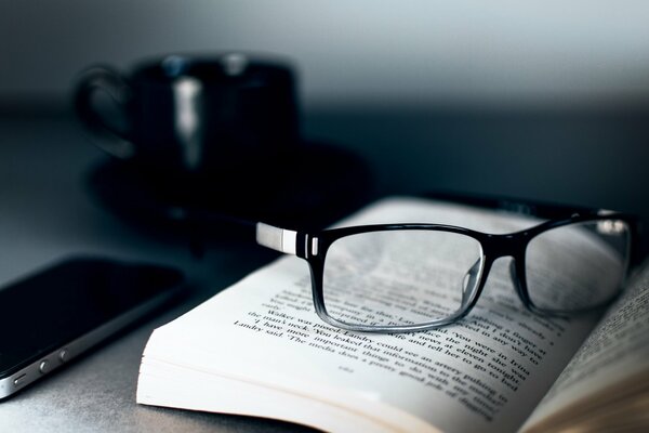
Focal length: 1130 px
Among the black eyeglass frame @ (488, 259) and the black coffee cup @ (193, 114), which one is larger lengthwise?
Looking at the black eyeglass frame @ (488, 259) and the black coffee cup @ (193, 114), the one that is larger in reality is the black eyeglass frame.

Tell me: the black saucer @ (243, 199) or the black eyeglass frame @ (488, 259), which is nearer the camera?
Comparing the black saucer @ (243, 199) and the black eyeglass frame @ (488, 259), the smaller distance from the camera belongs to the black eyeglass frame.

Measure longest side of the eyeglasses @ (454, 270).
From one end to the other, the eyeglasses @ (454, 270) is roughly 145 mm.

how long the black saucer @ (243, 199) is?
At its longest, the black saucer @ (243, 199) measures roughly 122 mm.

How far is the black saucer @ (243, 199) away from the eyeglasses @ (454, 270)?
Between the black saucer @ (243, 199) and the eyeglasses @ (454, 270), the distance is 108 mm.

